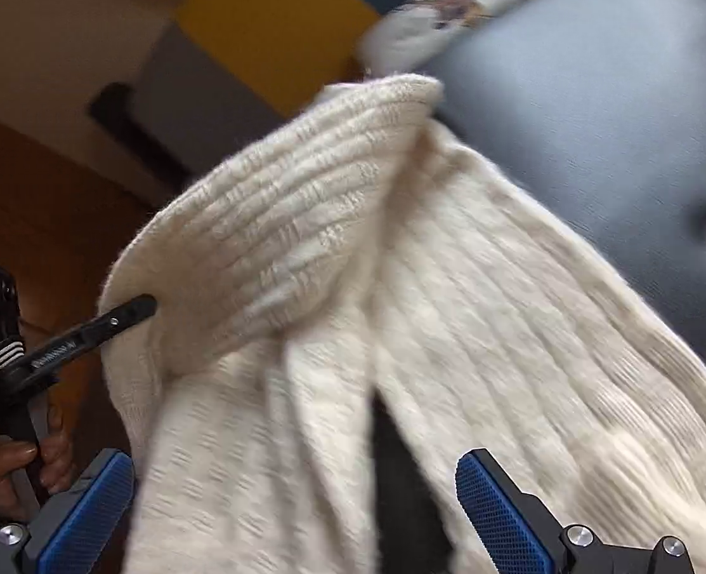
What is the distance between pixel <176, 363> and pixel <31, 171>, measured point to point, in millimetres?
~1629 mm
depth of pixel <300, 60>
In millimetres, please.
~849 mm
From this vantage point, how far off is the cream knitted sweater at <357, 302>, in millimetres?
~228 mm
